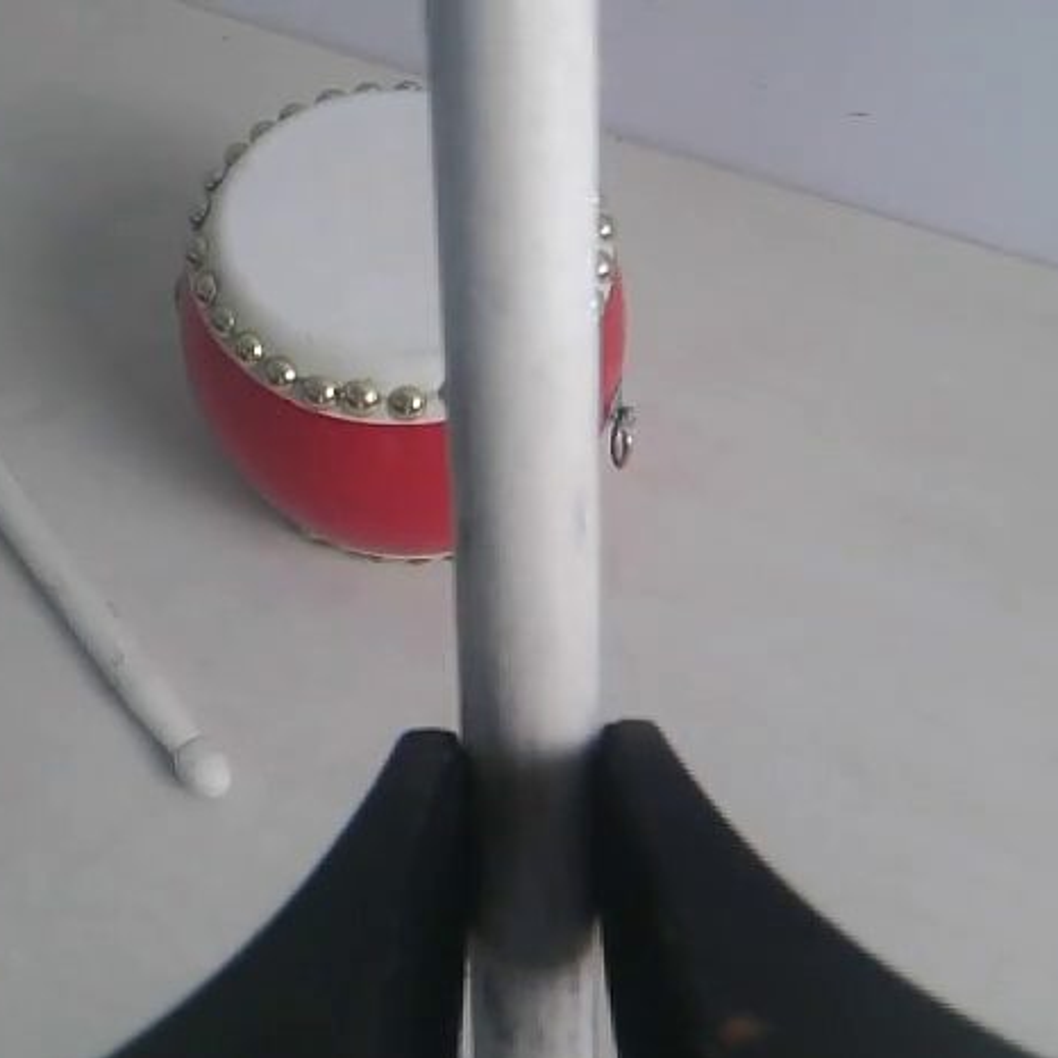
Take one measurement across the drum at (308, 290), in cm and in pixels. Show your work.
True span ≈ 13.1 cm
Opposite edges: (298, 104), (322, 540)
Span in pixels = sqrt((322 - 298)^2 + (540 - 104)^2) = 437 px
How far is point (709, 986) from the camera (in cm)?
7.1
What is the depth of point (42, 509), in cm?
38.4
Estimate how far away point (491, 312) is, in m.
0.092
